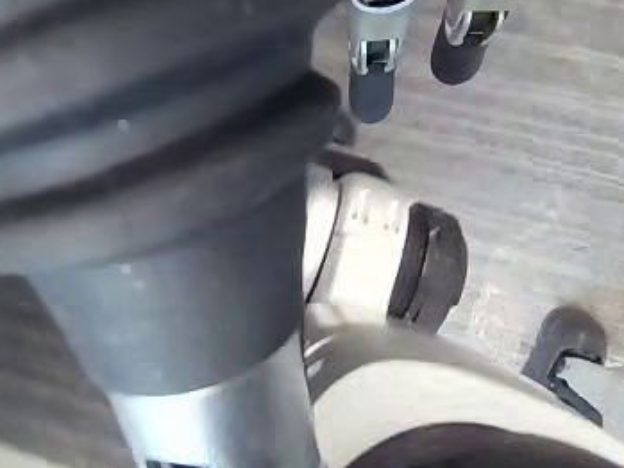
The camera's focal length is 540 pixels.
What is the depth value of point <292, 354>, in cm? 7.0 centimeters
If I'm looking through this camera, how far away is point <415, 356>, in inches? 6.0 inches
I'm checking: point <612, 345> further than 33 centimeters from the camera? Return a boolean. true
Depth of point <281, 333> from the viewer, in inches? 2.6 inches
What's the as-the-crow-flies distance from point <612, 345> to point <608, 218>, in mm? 144 millimeters
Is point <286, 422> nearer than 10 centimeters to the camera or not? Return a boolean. true
